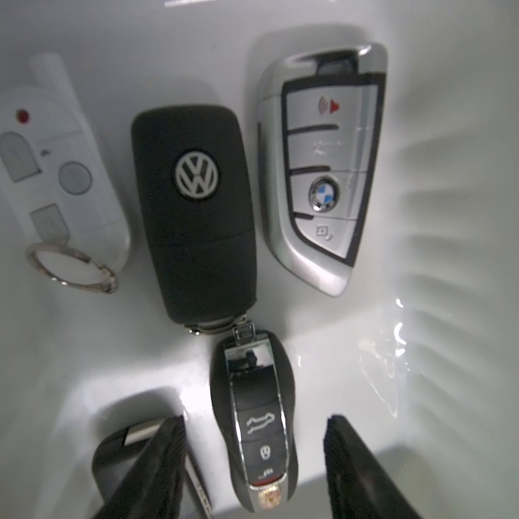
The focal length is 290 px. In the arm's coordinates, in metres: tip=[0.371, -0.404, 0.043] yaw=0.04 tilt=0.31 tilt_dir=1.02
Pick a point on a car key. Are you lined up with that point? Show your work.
Car key: pixel (254, 431)
Going straight down, the gripper lands at: (250, 415)
Gap right in the image: about 0.002 m
Gap up in the image: about -0.006 m
Image right, in the arm's axes = (cos(yaw), sin(yaw)) = (cos(0.04), sin(0.04)) = (0.999, 0.040)
Image up, in the arm's axes = (-sin(yaw), cos(yaw)) = (-0.040, 0.999)
Move = gap right * image right + gap up * image up = 0.002 * (0.999, 0.040) + (-0.006) * (-0.040, 0.999) = (0.002, -0.006) m
New position = tip + move = (0.371, -0.404) + (0.002, -0.006) = (0.373, -0.410) m
Length of the move = sqrt(0.002^2 + (-0.006)^2) = 0.006 m
Lined up (within 0.02 m)? 0.006 < 0.02, so yes
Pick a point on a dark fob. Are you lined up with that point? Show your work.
Dark fob: pixel (120, 453)
Going straight down, the gripper lands at: (250, 415)
Gap right in the image: about -0.047 m
Gap up in the image: about -0.018 m
Image right, in the arm's axes = (cos(yaw), sin(yaw)) = (cos(0.04), sin(0.04)) = (0.999, 0.040)
Image up, in the arm's axes = (-sin(yaw), cos(yaw)) = (-0.040, 0.999)
Move = gap right * image right + gap up * image up = -0.047 * (0.999, 0.040) + (-0.018) * (-0.040, 0.999) = (-0.046, -0.020) m
New position = tip + move = (0.371, -0.404) + (-0.046, -0.020) = (0.325, -0.424) m
Length of the move = sqrt((-0.046)^2 + (-0.020)^2) = 0.050 m
Lined up (within 0.02 m)? 0.050 >= 0.02, so no
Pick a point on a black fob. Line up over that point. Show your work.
Black fob: pixel (198, 215)
Going straight down, the gripper lands at: (250, 415)
Gap right in the image: about -0.015 m
Gap up in the image: about 0.065 m
Image right, in the arm's axes = (cos(yaw), sin(yaw)) = (cos(0.04), sin(0.04)) = (0.999, 0.040)
Image up, in the arm's axes = (-sin(yaw), cos(yaw)) = (-0.040, 0.999)
Move = gap right * image right + gap up * image up = -0.015 * (0.999, 0.040) + 0.065 * (-0.040, 0.999) = (-0.018, 0.064) m
New position = tip + move = (0.371, -0.404) + (-0.018, 0.064) = (0.353, -0.340) m
Length of the move = sqrt((-0.018)^2 + 0.064^2) = 0.066 m
Lined up already (within 0.02 m)? 0.066 >= 0.02, so no
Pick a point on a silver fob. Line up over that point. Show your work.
Silver fob: pixel (324, 171)
Going straight down, the gripper lands at: (250, 415)
Gap right in the image: about 0.025 m
Gap up in the image: about 0.077 m
Image right, in the arm's axes = (cos(yaw), sin(yaw)) = (cos(0.04), sin(0.04)) = (0.999, 0.040)
Image up, in the arm's axes = (-sin(yaw), cos(yaw)) = (-0.040, 0.999)
Move = gap right * image right + gap up * image up = 0.025 * (0.999, 0.040) + 0.077 * (-0.040, 0.999) = (0.022, 0.078) m
New position = tip + move = (0.371, -0.404) + (0.022, 0.078) = (0.393, -0.326) m
Length of the move = sqrt(0.022^2 + 0.078^2) = 0.081 m
Lined up already (within 0.02 m)? 0.081 >= 0.02, so no
